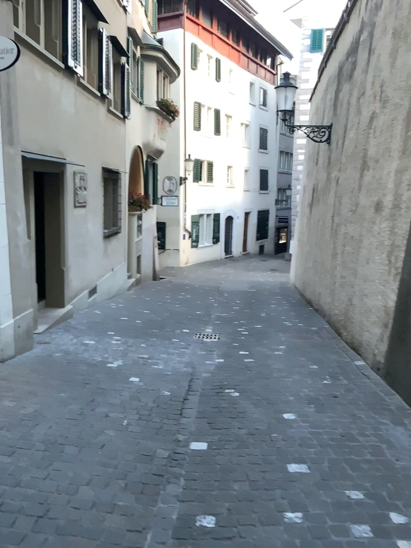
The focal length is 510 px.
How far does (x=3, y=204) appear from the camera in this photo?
4.77m

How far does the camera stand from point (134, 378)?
14.8 ft

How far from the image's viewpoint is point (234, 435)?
331 cm

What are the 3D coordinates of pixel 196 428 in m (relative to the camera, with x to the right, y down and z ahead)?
(-0.06, 1.03, 3.43)

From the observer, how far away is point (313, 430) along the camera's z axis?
11.1 feet

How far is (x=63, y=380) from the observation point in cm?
426

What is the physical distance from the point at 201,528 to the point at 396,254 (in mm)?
3098

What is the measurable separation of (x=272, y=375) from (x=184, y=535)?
257cm

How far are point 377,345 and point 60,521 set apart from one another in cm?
328

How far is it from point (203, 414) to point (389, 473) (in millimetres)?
1360

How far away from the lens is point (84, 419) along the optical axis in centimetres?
346

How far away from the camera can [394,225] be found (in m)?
4.66

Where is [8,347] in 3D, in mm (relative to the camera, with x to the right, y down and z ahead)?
(-1843, 685, 4757)

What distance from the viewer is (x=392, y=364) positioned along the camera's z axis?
437cm

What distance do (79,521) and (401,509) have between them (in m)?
1.49

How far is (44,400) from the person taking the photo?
3767 millimetres

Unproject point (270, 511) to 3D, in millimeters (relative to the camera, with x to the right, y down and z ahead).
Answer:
(302, 1107, 2408)
